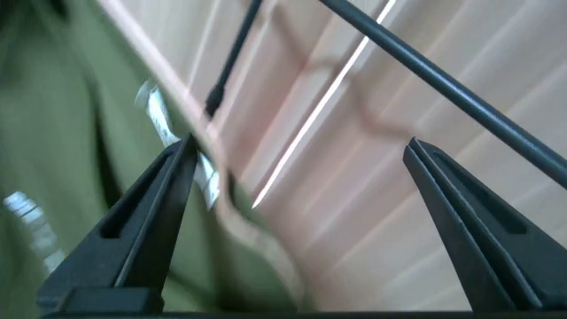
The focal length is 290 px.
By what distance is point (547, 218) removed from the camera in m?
0.476

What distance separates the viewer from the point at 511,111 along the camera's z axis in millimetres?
456

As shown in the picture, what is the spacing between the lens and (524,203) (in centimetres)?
49.1

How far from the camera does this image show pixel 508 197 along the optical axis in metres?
0.503
